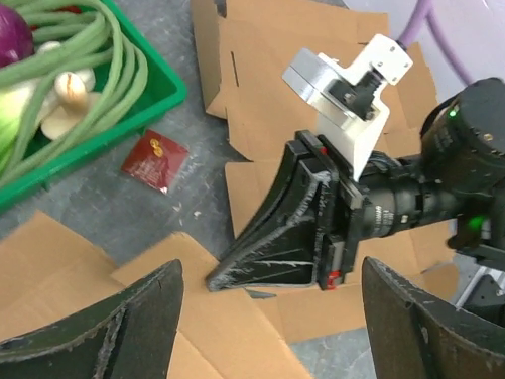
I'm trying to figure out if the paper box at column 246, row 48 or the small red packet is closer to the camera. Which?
the small red packet
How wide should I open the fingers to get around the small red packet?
roughly 5.9 centimetres
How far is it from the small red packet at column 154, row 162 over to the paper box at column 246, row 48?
roughly 24.9 centimetres
